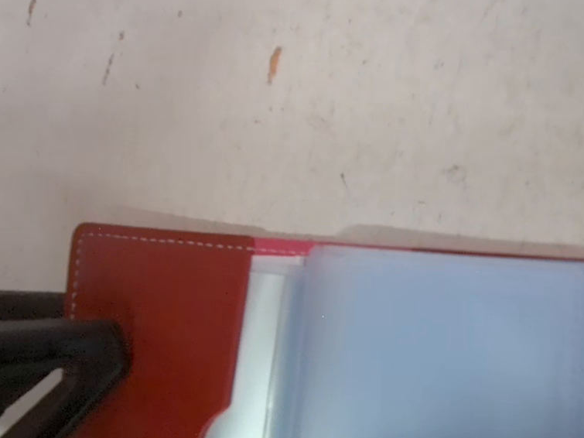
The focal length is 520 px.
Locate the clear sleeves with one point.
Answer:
(455, 384)

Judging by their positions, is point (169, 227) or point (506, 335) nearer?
point (506, 335)

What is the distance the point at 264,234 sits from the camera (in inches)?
5.46

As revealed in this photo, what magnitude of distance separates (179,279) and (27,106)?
107 mm

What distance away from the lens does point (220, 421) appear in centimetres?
12.8

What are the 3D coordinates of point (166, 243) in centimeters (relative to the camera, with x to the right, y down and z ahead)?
(-3.3, 0.7, 14.9)

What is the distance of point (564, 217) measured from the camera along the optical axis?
98 mm

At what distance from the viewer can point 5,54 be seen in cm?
22.4

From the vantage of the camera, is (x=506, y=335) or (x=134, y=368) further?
(x=134, y=368)

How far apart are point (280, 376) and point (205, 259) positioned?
0.04 meters

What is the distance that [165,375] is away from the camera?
141 mm

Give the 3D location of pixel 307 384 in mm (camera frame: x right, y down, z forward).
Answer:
(4, 35, 116)

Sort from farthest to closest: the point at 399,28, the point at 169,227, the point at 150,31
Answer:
the point at 150,31, the point at 169,227, the point at 399,28

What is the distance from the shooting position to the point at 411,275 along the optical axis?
10.6cm

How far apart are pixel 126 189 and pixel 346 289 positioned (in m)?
0.09

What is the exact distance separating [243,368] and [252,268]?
2.3cm

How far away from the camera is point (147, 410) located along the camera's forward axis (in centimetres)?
14.2

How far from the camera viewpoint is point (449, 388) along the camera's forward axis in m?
0.10
